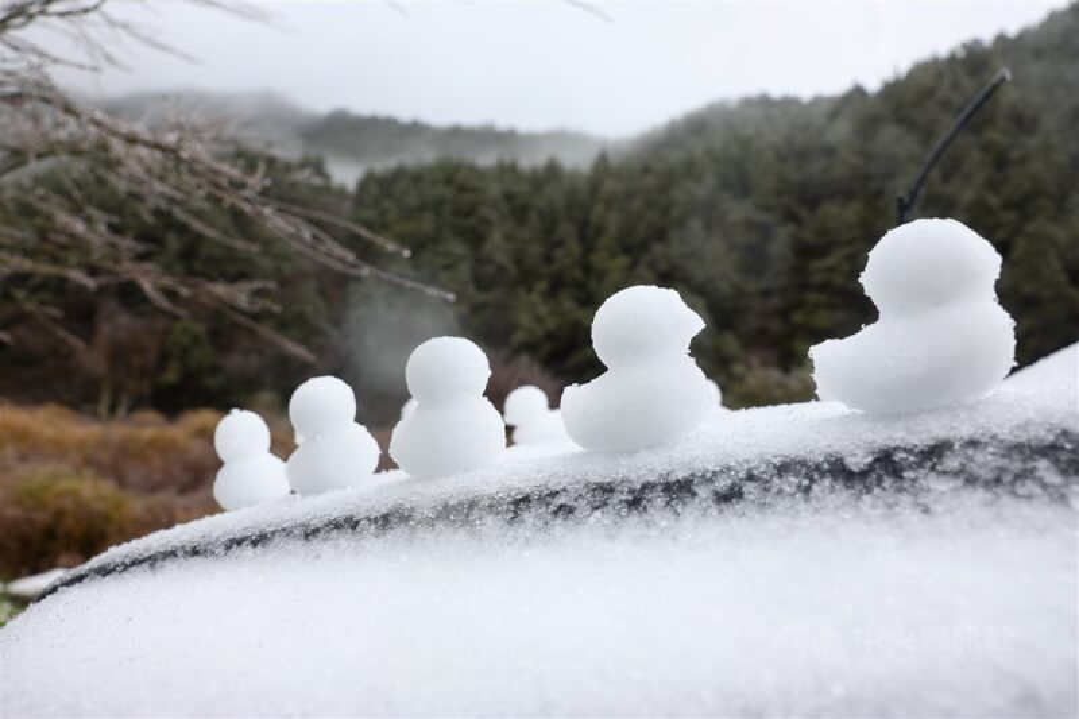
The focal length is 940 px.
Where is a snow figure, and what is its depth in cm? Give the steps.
Position in the image: (923, 324)
Edges: (858, 408), (985, 240)
Apparent span = √((985 − 858)² + (408 − 240)²) = 211 px
True span ≈ 7.5 cm
Distance from the camera = focal length × true span / apparent span = 940 × 7.5 / 211 = 33.4 cm
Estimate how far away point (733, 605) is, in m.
0.283
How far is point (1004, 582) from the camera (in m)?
0.264
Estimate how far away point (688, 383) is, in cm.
36.9
